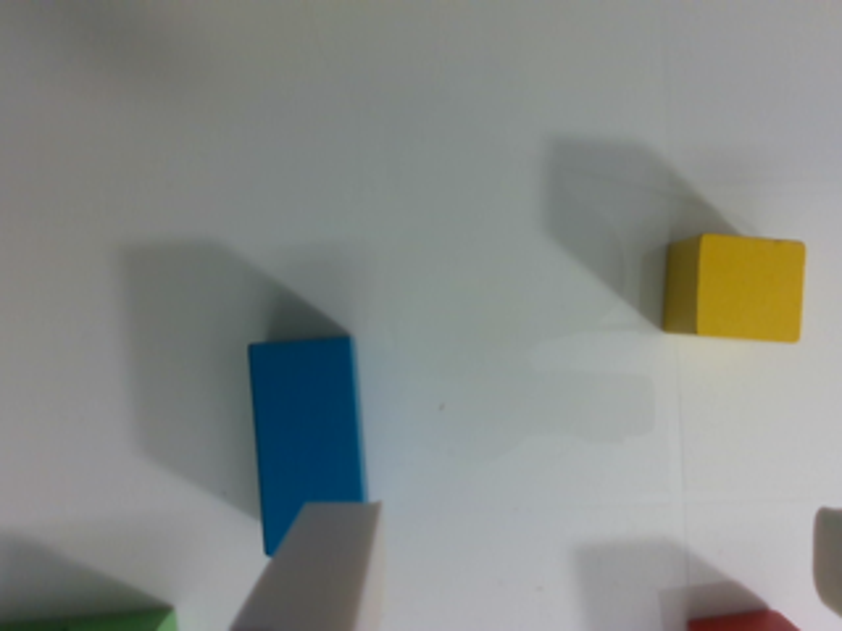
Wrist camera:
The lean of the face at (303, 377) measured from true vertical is 89 degrees.
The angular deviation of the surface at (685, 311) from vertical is 2 degrees.
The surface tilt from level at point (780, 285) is 0 degrees.
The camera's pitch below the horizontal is 89 degrees.
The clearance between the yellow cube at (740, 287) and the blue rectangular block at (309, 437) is 9 cm.
